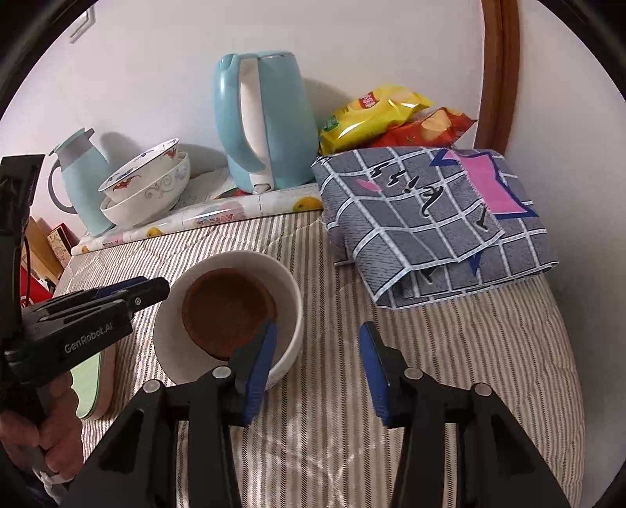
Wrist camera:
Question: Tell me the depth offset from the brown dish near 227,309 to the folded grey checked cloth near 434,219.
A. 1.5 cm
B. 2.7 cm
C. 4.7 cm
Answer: C

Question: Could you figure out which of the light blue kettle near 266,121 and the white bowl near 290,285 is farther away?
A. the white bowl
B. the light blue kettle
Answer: B

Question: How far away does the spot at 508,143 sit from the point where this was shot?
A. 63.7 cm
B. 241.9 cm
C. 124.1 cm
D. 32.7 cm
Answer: D

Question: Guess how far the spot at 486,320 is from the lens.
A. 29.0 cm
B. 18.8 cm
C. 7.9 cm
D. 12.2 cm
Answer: B

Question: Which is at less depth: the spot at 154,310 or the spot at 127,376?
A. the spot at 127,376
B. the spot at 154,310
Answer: A

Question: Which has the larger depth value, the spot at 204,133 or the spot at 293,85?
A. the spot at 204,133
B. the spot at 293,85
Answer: A

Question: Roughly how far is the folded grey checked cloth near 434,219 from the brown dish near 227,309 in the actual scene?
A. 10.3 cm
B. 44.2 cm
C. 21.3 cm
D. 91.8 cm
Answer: C

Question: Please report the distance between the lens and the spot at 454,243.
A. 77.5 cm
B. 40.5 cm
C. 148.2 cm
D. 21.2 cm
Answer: D

